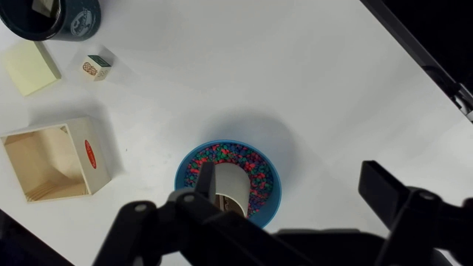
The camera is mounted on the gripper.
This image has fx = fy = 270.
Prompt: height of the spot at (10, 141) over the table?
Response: ~2.2 inches.

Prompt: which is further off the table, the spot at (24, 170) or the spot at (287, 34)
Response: The spot at (24, 170).

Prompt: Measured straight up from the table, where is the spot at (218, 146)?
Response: ~1.8 inches.

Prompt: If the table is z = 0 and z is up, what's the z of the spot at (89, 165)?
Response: ~1.7 inches.

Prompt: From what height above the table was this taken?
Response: ~17.9 inches.

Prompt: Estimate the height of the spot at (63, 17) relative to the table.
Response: ~3.5 inches.

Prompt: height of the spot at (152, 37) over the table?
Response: ~0.0 inches.

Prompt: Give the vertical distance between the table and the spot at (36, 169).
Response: ~1.2 inches.

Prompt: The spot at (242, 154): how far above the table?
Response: ~1.8 inches.

